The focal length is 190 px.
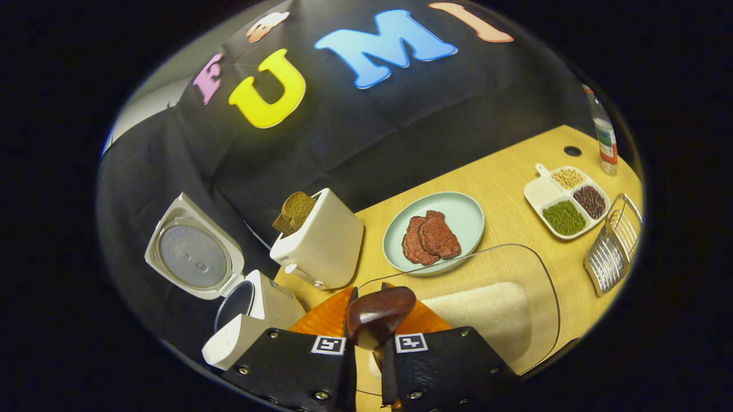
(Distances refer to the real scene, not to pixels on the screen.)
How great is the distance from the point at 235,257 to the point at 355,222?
12.39 inches

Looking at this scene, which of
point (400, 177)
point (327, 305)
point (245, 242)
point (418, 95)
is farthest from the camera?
point (245, 242)

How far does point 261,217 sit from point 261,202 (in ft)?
0.283

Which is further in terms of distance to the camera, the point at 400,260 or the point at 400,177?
the point at 400,177

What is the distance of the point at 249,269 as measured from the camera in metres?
0.731

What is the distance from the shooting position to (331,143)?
1.726ft

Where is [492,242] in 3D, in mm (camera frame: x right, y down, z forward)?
(208, 62, 252)

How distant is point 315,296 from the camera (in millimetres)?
409

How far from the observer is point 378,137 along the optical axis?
1.611ft

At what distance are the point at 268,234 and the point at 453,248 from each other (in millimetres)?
787

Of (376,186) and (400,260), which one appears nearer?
(400,260)

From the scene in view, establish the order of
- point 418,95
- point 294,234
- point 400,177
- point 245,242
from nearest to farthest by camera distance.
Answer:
1. point 294,234
2. point 418,95
3. point 400,177
4. point 245,242

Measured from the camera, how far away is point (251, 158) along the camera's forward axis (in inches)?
22.72

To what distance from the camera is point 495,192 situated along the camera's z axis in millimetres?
335

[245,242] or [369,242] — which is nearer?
[369,242]

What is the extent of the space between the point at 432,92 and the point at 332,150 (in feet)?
1.174

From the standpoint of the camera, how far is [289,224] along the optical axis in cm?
35.6

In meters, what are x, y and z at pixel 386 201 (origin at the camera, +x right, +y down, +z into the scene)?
(0.061, -0.031, 0.592)

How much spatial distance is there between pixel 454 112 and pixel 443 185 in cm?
24.1

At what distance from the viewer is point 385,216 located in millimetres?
532

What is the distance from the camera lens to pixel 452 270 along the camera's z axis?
0.864 feet

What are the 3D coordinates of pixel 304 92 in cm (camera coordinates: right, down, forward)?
(-19.2, -40.6, 42.9)

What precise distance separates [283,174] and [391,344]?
672mm
